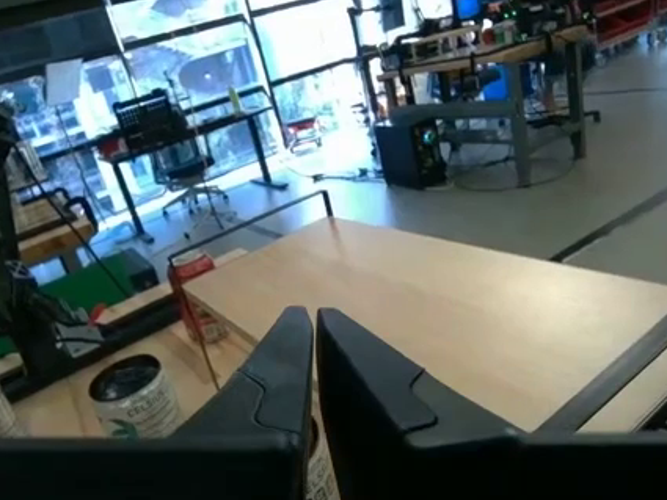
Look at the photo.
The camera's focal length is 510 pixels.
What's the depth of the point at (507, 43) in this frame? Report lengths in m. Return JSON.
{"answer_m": 3.466}
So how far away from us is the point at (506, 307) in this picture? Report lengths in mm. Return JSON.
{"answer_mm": 322}
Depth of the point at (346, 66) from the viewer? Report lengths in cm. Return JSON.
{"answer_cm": 472.3}
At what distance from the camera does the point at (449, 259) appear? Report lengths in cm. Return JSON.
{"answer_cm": 39.2}
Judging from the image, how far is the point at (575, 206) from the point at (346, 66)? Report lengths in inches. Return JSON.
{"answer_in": 105.0}
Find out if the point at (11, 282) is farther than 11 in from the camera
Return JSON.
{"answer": true}
